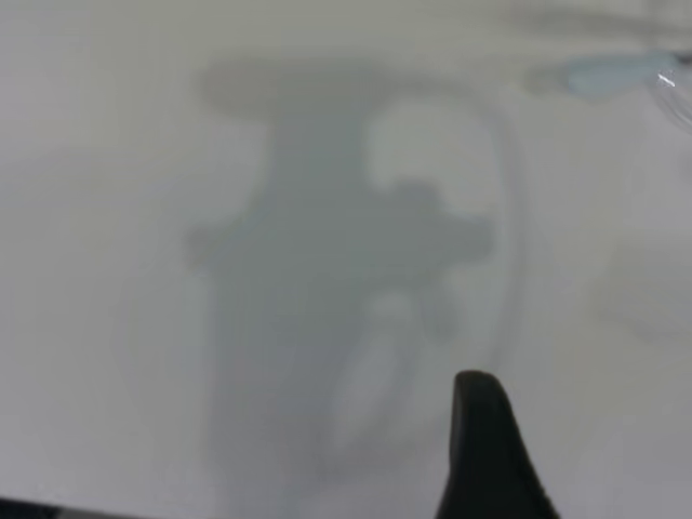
Please compute the straight-line distance between the surface at x=616, y=144 and the surface at x=378, y=165. Use cm.
Answer: The estimated distance from the surface at x=378, y=165 to the surface at x=616, y=144 is 12.5 cm.
what is distance of the surface at x=430, y=142 to the camera
Use cm.
Answer: The camera is separated from the surface at x=430, y=142 by 34.7 cm.
how far is it the surface at x=176, y=382 to the surface at x=239, y=337
Use cm.
Answer: The vector from the surface at x=176, y=382 to the surface at x=239, y=337 has a length of 4.3 cm.
